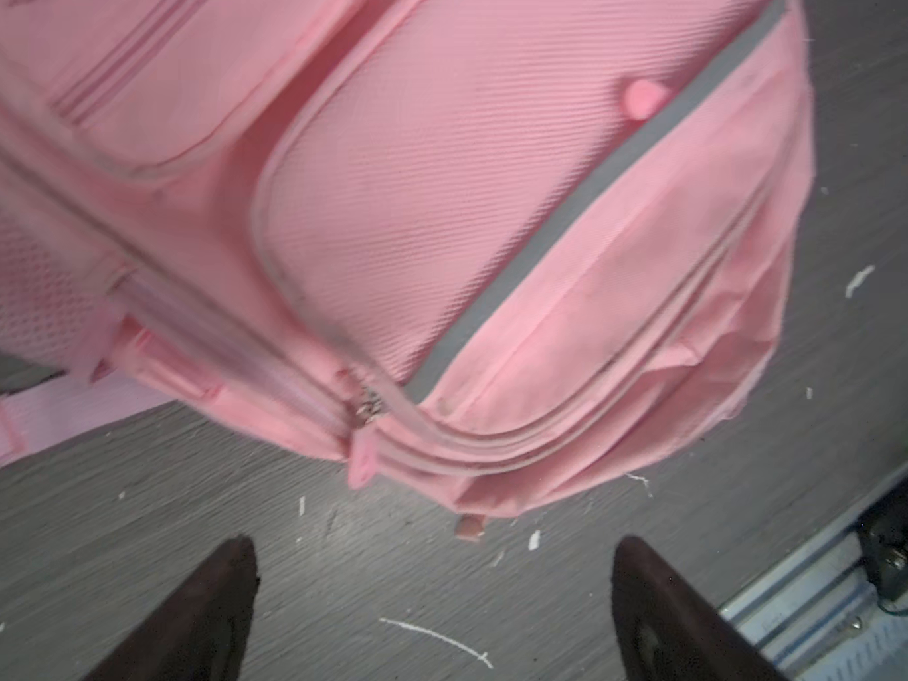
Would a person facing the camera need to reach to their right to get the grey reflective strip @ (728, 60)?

no

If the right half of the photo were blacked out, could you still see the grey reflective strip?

no

